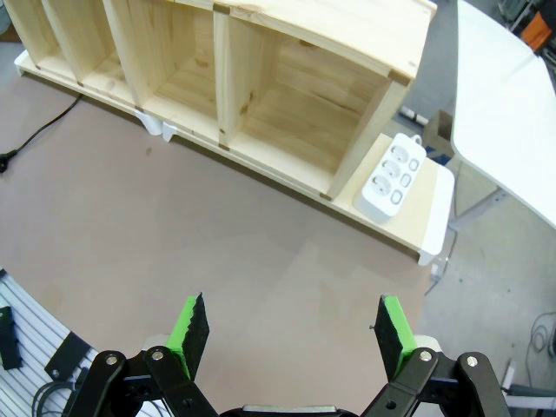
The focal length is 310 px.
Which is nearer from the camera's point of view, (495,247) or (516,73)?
(516,73)

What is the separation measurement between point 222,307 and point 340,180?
0.27m

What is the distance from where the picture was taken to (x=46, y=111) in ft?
1.88

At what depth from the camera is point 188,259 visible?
50.6 cm

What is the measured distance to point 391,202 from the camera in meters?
0.49

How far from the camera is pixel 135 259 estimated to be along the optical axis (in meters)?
0.49

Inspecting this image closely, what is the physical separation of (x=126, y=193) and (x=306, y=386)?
460mm

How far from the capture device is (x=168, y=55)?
1.675 feet

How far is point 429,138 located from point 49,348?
1981mm

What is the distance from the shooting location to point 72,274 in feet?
1.52

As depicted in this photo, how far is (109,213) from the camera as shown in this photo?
51.4 centimetres

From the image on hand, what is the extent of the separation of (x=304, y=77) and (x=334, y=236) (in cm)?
29.7

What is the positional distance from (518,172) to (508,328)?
1292 millimetres

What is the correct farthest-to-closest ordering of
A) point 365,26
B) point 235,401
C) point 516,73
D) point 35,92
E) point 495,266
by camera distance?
point 495,266 > point 516,73 > point 35,92 > point 235,401 > point 365,26

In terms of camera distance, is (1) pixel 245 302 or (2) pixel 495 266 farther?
(2) pixel 495 266

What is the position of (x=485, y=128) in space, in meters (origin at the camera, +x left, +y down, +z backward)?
(-0.608, -0.260, -0.762)

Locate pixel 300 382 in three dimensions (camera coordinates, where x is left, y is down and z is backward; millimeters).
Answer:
(-34, 267, -456)

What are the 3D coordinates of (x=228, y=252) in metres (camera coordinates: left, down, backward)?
(0.085, 0.061, -0.520)

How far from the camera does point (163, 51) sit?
0.49 m

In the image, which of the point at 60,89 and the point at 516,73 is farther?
the point at 516,73

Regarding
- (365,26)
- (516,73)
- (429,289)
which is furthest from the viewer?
(429,289)

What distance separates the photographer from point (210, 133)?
523mm

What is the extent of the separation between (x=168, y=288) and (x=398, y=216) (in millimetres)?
410
